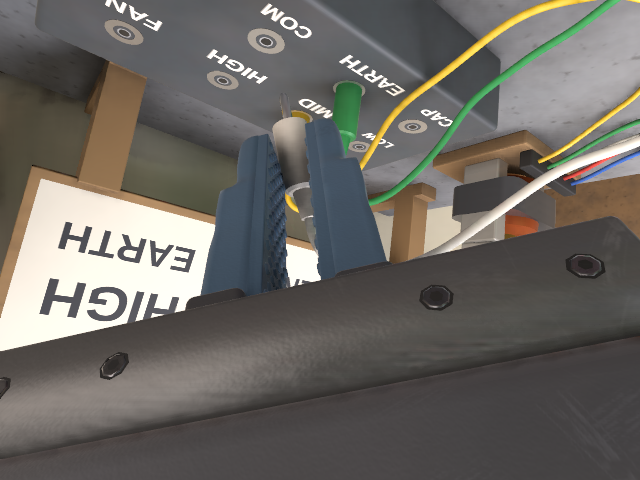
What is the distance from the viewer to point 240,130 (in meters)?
0.376

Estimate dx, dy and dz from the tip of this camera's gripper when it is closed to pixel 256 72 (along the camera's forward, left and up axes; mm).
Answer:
(55, 22, 50)

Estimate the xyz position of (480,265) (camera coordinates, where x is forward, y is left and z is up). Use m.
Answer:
(0.063, -0.024, -0.004)

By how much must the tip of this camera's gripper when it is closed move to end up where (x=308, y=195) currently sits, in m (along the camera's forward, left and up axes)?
(-0.003, -0.005, -0.016)

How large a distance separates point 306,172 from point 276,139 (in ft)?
0.059

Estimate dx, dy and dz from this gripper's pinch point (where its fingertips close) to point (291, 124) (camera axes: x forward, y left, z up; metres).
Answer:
(-0.001, 0.001, 0.010)

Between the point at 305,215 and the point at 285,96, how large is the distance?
47mm

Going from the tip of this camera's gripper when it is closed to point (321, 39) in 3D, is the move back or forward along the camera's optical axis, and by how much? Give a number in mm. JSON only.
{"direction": "forward", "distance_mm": 26}

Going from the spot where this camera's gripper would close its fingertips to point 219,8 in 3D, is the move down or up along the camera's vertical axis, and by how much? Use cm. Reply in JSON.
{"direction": "up", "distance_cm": 6.0}

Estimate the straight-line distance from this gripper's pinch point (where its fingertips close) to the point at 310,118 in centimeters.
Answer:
10.1

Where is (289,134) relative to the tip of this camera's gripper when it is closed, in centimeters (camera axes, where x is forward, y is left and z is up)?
(-0.1, 0.2, 0.6)

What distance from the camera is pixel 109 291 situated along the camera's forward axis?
0.935 ft

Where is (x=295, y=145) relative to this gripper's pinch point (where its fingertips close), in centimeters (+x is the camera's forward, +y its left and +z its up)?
(-0.3, -0.1, 0.2)

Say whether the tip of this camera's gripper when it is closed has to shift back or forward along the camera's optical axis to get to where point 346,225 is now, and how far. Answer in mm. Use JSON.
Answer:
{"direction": "back", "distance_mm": 53}

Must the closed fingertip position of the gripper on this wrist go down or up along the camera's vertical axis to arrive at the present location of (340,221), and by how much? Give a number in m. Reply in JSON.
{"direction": "down", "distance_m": 0.027}

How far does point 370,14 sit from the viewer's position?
0.173 metres

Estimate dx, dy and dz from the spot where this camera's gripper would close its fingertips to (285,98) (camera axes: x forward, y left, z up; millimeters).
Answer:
(7, 4, 22)

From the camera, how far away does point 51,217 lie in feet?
0.841

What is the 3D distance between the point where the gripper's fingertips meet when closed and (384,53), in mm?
68
